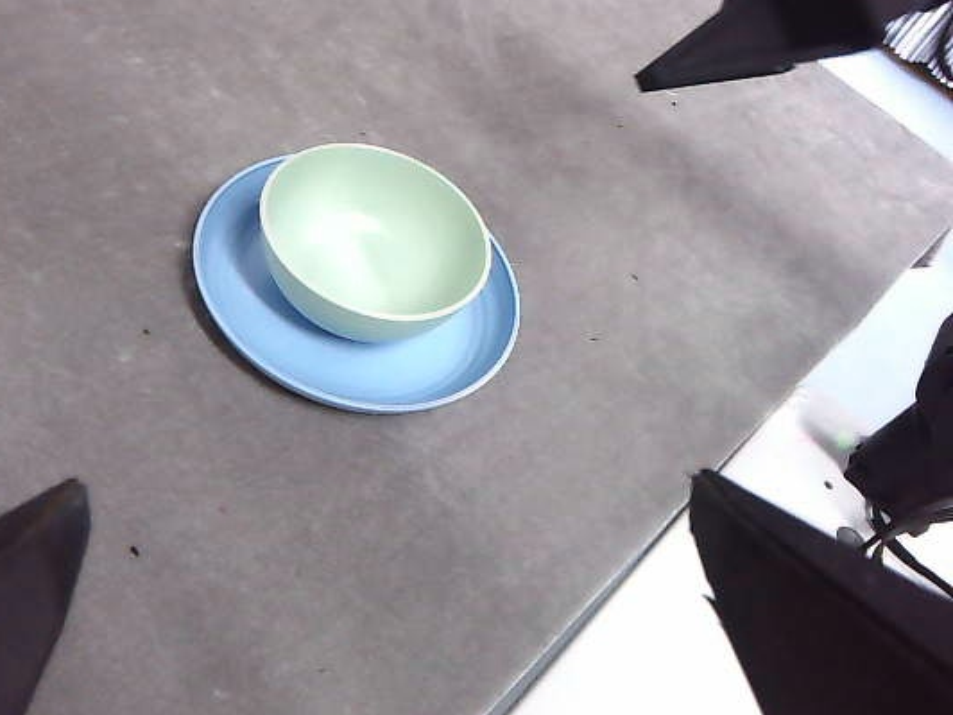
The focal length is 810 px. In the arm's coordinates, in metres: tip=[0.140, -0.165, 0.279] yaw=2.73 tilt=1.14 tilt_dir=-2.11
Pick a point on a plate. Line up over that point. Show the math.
Plate: at (425, 371)
Spot straight below the gripper: below the picture
Error right in the picture ≈ 0.085 m
Error up in the picture ≈ 0.232 m
Picture right, in the arm's axes = (cos(yaw), sin(yaw)) = (cos(2.73), sin(2.73)) = (-0.916, 0.400)
Picture up, in the arm's axes = (-sin(yaw), cos(yaw)) = (-0.400, -0.916)
Move = error right · picture right + error up · picture up = 0.085 · (-0.916, 0.400) + 0.232 · (-0.400, -0.916) = (-0.171, -0.179) m
Target = tip + move = (0.140, -0.165) + (-0.171, -0.179) = (-0.031, -0.344) m
Length of the move = √((-0.171)² + (-0.179)²) = 0.248 m
Lined up already (within 0.02 m)? 0.248 ≥ 0.02, so no
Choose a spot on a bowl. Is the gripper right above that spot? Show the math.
Bowl: at (377, 248)
Spot straight below the gripper: below the picture
Error right in the picture ≈ 0.054 m
Error up in the picture ≈ 0.327 m
Picture right, in the arm's axes = (cos(yaw), sin(yaw)) = (cos(2.73), sin(2.73)) = (-0.916, 0.400)
Picture up, in the arm's axes = (-sin(yaw), cos(yaw)) = (-0.400, -0.916)
Move = error right · picture right + error up · picture up = 0.054 · (-0.916, 0.400) + 0.327 · (-0.400, -0.916) = (-0.180, -0.278) m
Target = tip + move = (0.140, -0.165) + (-0.180, -0.278) = (-0.040, -0.443) m
Length of the move = √((-0.180)² + (-0.278)²) = 0.331 m
Lined up (within 0.02 m)? 0.331 ≥ 0.02, so no
